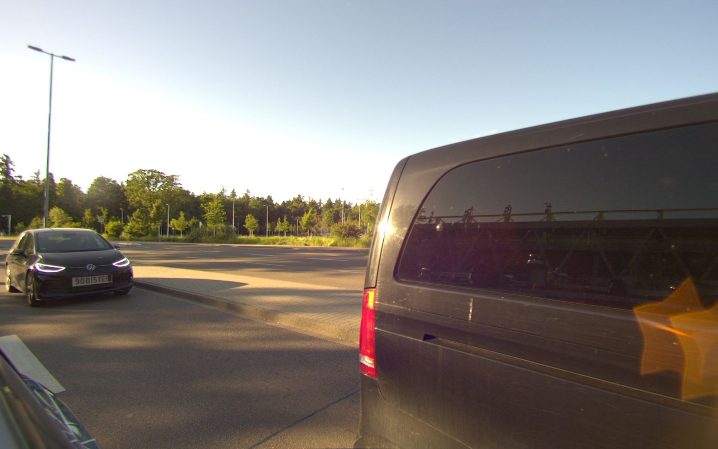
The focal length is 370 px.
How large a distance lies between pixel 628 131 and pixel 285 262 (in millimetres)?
17376

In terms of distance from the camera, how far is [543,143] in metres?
1.28

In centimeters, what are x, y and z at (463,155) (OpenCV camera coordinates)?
(41, -24, 138)

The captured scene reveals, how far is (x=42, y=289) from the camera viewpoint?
289 inches

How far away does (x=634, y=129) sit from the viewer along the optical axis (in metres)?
1.09

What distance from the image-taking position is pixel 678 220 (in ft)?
3.32

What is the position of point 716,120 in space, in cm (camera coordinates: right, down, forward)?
(98, -27, 101)

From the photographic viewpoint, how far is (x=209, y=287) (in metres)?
8.75

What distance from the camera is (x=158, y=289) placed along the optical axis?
8.84 meters

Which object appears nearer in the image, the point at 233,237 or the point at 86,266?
the point at 86,266

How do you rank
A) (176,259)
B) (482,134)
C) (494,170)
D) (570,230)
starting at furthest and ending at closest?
(176,259), (482,134), (494,170), (570,230)

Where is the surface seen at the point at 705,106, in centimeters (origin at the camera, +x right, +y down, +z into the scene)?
(95, -31, 101)

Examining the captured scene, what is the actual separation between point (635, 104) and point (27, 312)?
9.24m

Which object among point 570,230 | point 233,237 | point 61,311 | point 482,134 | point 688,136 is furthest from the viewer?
point 233,237

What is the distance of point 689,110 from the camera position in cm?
103

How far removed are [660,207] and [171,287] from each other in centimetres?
946

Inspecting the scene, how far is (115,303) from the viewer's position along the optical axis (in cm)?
764

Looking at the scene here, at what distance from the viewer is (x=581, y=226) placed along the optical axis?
4.01 feet

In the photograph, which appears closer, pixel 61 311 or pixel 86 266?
pixel 61 311

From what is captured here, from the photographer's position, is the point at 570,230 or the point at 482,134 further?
the point at 482,134

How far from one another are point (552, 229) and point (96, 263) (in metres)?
9.13

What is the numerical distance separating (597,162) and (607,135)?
0.28ft

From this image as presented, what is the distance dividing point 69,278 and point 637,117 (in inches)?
366
